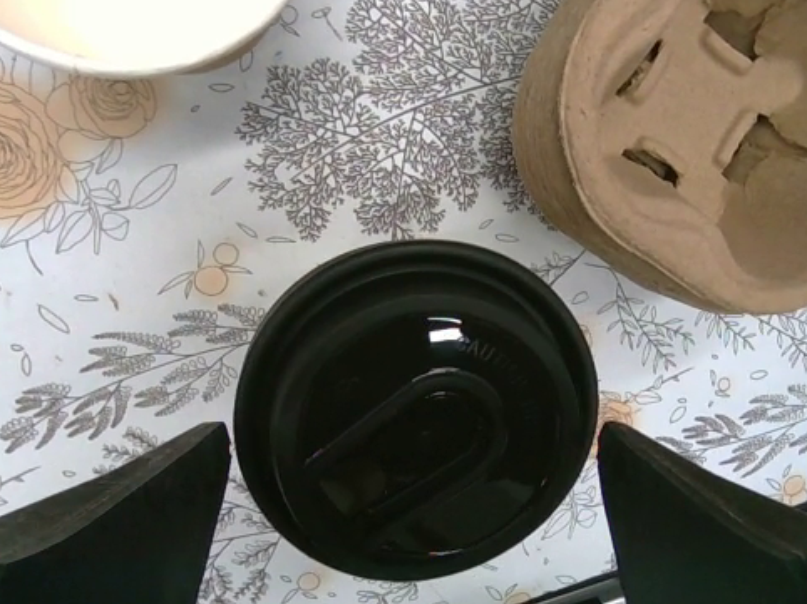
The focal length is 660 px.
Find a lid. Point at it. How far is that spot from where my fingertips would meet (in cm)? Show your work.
Where the fingertips would meet: pixel (411, 440), depth ≈ 14.9 cm
Lid: pixel (414, 405), depth ≈ 14.5 cm
Forward = object depth − fingertip depth = 14.5 − 14.9 = -0.4 cm
Right of the fingertips ≈ 0.1 cm
Down from the fingertips ≈ -0.8 cm
Distance = √(forward² + right² + down²) = √((-0.4)² + 0.1² + (-0.8)²) = 0.9 cm
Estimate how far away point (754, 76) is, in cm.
20.3
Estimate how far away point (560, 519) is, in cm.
28.5
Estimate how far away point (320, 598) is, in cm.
27.5
